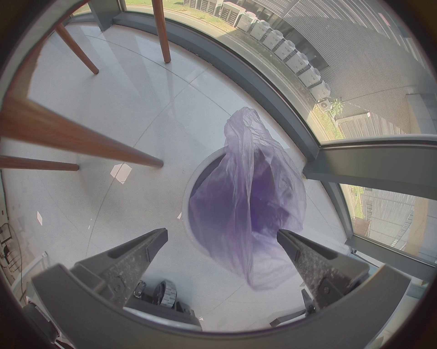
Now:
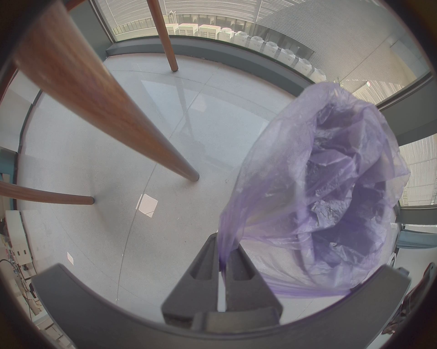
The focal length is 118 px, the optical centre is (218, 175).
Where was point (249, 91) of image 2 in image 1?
[226, 98]
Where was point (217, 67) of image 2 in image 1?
[206, 67]
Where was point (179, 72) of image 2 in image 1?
[170, 65]
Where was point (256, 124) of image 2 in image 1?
[221, 131]
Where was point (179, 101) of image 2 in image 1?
[162, 95]
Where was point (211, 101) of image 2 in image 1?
[189, 101]
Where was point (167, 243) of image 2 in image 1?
[133, 209]
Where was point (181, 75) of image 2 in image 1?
[171, 68]
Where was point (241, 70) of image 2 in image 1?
[227, 75]
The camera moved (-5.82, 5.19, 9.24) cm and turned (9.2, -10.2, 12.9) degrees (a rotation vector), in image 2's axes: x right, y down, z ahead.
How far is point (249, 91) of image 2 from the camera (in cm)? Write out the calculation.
Match in image 1: (226, 98)
Lens distortion: too large to triangulate
Estimated depth ≈ 33.8 cm
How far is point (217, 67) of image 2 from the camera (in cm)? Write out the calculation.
Match in image 1: (206, 67)
Lens distortion: too large to triangulate
Estimated depth ≈ 34.5 cm
